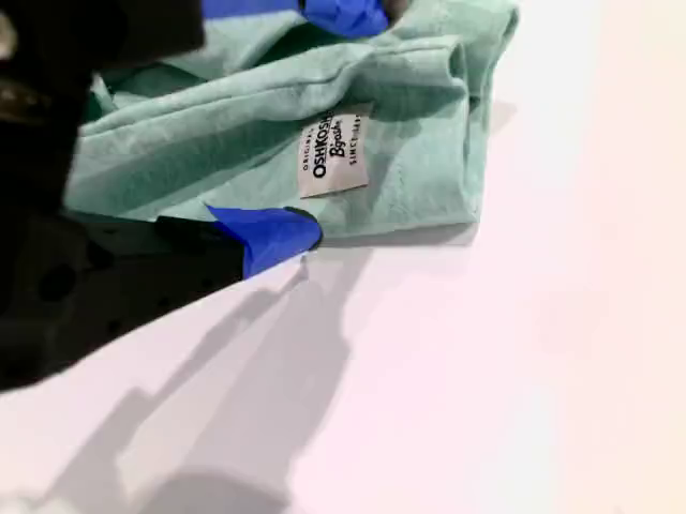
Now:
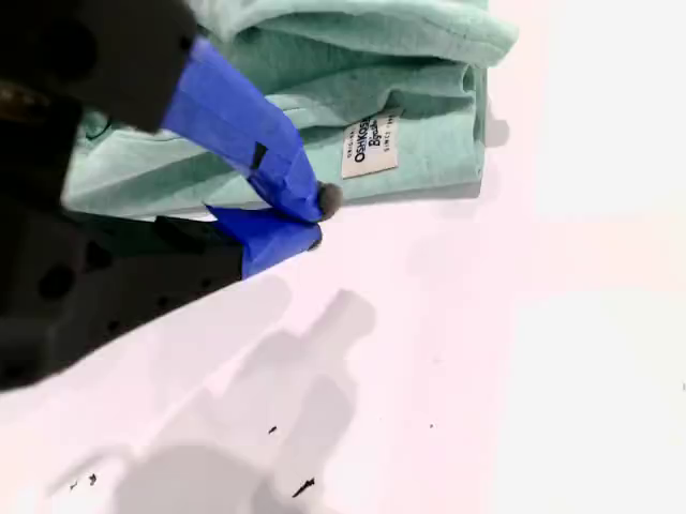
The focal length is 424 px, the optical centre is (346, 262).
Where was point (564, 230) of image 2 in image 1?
out of view
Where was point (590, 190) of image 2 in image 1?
out of view
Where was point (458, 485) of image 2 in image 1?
out of view
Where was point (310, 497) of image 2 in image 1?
out of view
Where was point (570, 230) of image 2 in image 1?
out of view
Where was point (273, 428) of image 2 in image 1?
out of view
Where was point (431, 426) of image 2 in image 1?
out of view
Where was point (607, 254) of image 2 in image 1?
out of view
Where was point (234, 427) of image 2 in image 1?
out of view
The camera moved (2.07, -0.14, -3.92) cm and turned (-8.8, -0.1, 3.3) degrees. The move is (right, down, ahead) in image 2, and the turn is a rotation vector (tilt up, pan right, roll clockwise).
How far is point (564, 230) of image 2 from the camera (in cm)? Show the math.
Same point in image 1: out of view, so can't triangulate
Depth by eye ~ 9.9 cm
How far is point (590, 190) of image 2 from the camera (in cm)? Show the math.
Same point in image 1: out of view, so can't triangulate
Depth by eye ~ 9.9 cm
